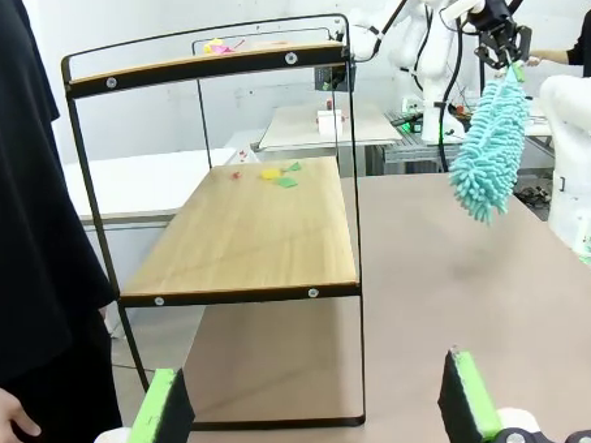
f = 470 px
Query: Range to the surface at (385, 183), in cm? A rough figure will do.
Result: 110 centimetres
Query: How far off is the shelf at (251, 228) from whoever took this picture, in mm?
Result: 481 millimetres
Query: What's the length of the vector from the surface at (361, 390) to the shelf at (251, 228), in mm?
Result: 206 millimetres
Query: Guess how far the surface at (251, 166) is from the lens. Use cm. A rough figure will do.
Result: 72 centimetres
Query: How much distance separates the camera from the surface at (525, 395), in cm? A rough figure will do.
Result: 43 centimetres
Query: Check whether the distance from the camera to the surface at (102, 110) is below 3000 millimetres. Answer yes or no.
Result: yes
